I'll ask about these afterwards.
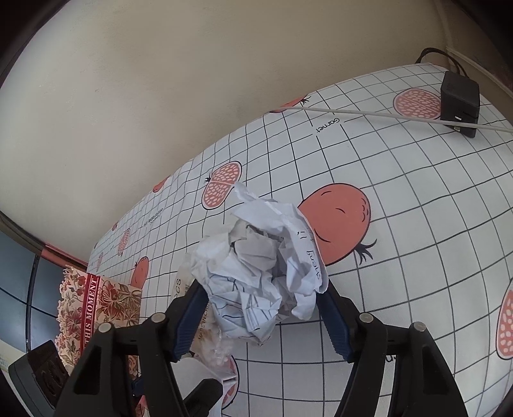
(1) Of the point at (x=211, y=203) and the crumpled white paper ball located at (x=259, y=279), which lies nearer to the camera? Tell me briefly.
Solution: It's the crumpled white paper ball located at (x=259, y=279).
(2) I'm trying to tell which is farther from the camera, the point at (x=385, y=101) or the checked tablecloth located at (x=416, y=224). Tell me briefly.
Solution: The point at (x=385, y=101) is deeper.
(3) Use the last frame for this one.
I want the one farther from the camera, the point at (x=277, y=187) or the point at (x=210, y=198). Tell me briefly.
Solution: Looks like the point at (x=210, y=198).
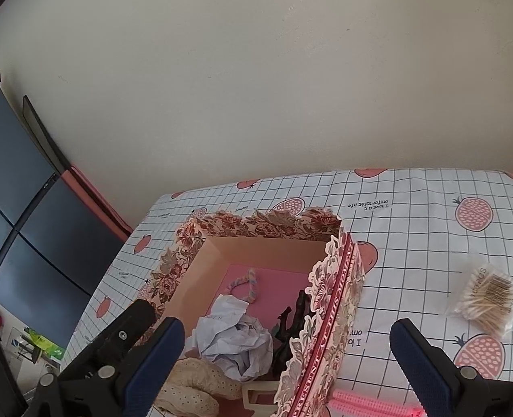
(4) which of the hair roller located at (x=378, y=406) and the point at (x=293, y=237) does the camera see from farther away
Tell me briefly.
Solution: Farther: the point at (x=293, y=237)
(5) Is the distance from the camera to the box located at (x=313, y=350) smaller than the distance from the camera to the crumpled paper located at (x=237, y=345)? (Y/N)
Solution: Y
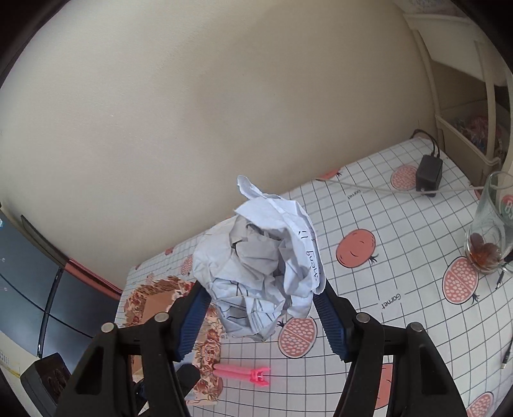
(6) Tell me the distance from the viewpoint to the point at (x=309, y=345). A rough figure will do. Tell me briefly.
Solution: I'd estimate 241 mm.
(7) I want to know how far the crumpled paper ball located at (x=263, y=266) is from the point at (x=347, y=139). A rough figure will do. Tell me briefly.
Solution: 440 mm or so.
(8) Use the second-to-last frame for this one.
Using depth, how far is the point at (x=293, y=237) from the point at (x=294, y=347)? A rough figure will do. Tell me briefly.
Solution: Close to 147 mm.
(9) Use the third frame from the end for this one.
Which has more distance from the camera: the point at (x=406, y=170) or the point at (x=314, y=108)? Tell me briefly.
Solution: It's the point at (x=314, y=108).
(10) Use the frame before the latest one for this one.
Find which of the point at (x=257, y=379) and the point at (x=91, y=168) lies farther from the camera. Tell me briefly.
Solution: Probably the point at (x=91, y=168).
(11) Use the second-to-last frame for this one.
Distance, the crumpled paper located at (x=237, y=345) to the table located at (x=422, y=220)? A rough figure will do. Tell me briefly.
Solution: I get 290 mm.
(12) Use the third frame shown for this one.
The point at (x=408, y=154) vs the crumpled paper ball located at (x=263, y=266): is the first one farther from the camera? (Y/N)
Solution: Y
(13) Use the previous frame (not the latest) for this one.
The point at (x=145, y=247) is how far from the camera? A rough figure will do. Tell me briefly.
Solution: It's about 638 mm away.
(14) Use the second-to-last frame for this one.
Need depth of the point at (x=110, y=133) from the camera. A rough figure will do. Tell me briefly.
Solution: It's 843 mm away.
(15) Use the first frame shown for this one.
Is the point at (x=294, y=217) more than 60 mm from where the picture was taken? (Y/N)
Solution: Y
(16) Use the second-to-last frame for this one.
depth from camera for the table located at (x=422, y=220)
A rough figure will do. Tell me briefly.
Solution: Roughly 292 mm from the viewpoint.
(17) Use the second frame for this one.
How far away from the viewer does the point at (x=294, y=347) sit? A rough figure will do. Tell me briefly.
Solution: Looks like 148 mm.
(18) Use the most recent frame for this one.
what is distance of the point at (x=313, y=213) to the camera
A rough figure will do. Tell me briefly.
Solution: The depth is 379 mm.
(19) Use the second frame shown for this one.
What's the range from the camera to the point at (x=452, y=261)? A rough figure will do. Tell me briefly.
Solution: About 228 mm.
